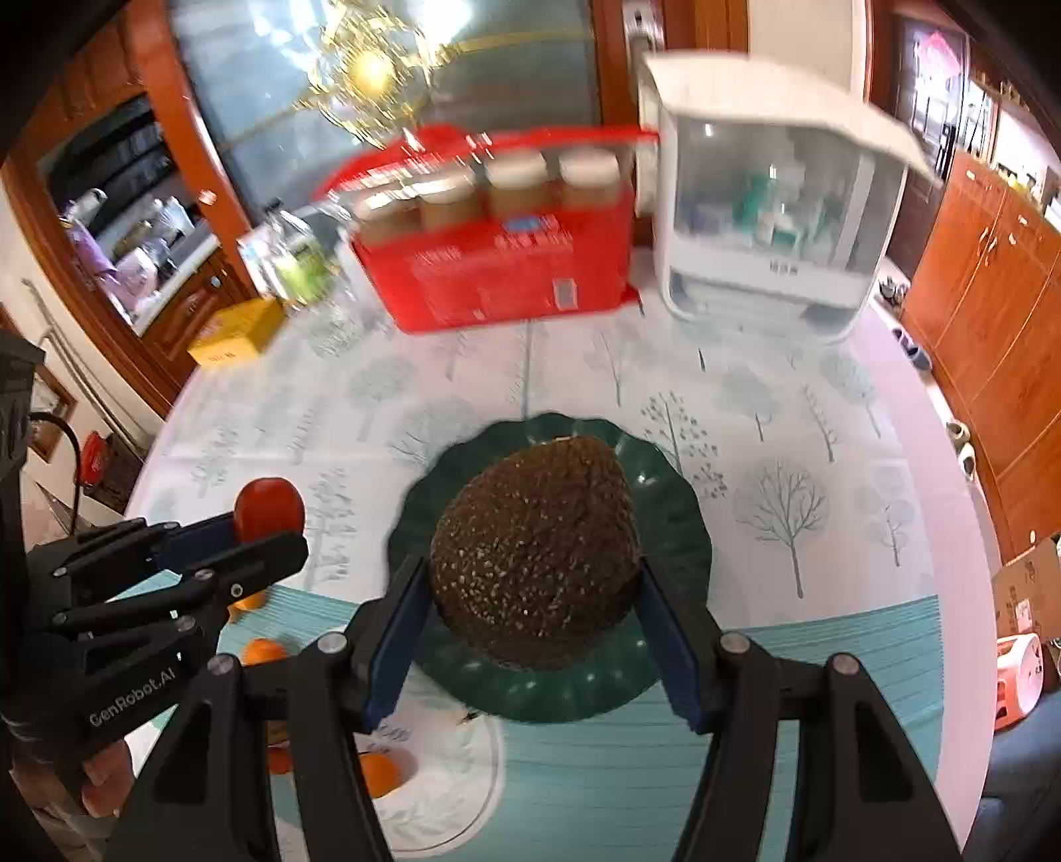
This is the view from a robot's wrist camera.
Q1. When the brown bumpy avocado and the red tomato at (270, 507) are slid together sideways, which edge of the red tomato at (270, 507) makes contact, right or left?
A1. right

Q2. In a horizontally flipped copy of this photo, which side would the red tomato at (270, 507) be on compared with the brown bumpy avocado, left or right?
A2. right

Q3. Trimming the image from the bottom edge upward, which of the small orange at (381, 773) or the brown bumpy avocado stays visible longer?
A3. the brown bumpy avocado

